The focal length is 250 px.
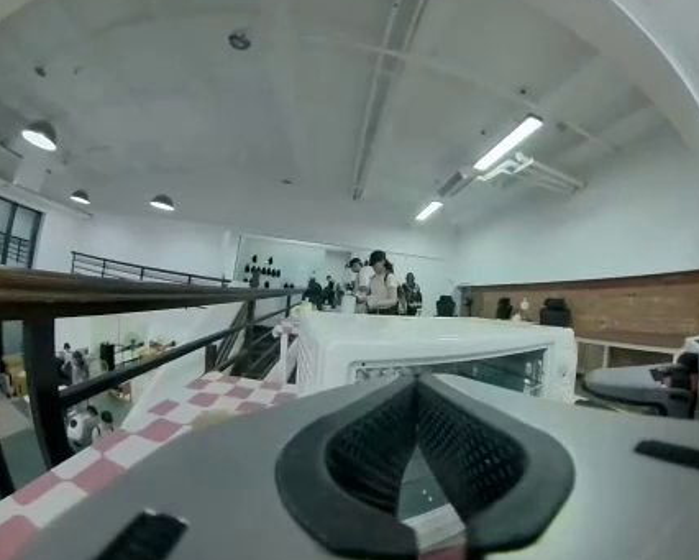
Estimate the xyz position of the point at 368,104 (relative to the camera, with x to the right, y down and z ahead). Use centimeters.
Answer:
(13.8, -219.2, 269.4)

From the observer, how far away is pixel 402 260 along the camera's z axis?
234.87 inches

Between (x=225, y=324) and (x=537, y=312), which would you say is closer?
(x=537, y=312)

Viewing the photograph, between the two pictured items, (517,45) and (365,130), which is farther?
(365,130)

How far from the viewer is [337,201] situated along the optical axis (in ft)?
19.553

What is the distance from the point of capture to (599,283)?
218.8cm

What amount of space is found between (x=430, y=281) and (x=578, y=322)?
3661 millimetres

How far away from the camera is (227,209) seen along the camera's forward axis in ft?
18.820

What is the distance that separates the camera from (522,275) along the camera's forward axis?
3.678 meters

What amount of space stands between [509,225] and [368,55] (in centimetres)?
382.8

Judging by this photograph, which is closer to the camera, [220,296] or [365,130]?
[220,296]

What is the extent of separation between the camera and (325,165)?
15.918 ft

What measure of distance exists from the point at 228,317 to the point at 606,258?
20.772 feet

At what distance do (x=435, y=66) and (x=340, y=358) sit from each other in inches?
99.31

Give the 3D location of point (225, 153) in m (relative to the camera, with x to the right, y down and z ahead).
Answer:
(-2.693, -2.532, 4.777)

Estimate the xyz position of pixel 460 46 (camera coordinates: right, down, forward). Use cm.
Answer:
(93.9, -228.9, 164.6)

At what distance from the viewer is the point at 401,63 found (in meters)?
1.984

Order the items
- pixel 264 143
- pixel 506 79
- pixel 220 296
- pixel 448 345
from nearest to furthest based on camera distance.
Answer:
pixel 448 345
pixel 220 296
pixel 506 79
pixel 264 143

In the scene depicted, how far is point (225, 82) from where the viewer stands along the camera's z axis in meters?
2.767

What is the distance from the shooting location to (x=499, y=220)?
14.270ft

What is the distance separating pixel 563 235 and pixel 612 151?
4.657 feet

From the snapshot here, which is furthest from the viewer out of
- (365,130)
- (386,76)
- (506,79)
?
(365,130)

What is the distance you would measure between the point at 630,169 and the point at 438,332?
3652 mm
